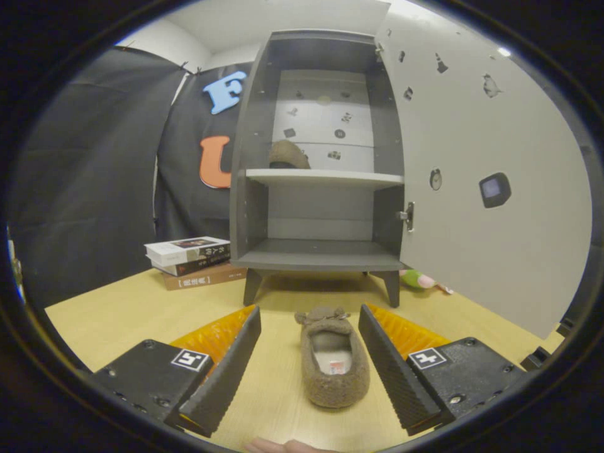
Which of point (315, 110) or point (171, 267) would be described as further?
point (315, 110)

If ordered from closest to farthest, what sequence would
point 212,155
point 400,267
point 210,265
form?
point 400,267 → point 210,265 → point 212,155

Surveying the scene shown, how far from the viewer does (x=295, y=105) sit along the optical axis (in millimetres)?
197

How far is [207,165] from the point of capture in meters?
0.29

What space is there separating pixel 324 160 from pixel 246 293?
15.9cm

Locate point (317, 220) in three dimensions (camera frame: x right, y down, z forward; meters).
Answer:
(0.015, -0.007, 0.199)

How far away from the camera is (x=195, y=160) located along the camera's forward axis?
289mm

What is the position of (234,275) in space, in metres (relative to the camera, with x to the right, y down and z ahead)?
(-0.060, 0.049, 0.172)

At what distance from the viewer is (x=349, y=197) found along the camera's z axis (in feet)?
0.65

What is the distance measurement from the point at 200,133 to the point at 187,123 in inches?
1.88

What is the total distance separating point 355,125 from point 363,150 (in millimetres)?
36

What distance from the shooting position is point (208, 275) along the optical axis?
15.7cm

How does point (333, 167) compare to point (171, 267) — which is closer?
point (171, 267)

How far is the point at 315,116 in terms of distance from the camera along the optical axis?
0.20m

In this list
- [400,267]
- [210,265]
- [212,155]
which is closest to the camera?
[400,267]

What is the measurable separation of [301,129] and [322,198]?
90 mm

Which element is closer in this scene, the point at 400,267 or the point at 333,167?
the point at 400,267

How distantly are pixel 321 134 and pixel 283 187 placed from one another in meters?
0.08

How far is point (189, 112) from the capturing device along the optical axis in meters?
0.28

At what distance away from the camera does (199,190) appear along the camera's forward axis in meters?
0.29

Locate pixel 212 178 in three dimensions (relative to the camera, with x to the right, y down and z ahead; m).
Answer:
(-0.138, -0.086, 0.291)

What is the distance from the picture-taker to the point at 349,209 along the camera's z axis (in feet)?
0.65

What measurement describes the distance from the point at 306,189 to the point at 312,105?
0.12 m
